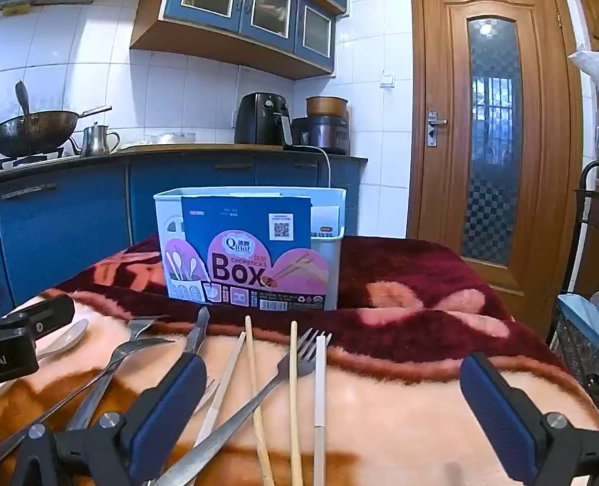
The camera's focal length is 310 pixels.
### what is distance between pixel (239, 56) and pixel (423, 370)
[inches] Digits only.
63.1

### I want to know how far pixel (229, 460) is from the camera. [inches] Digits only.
4.7

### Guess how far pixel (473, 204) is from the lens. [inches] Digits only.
51.6

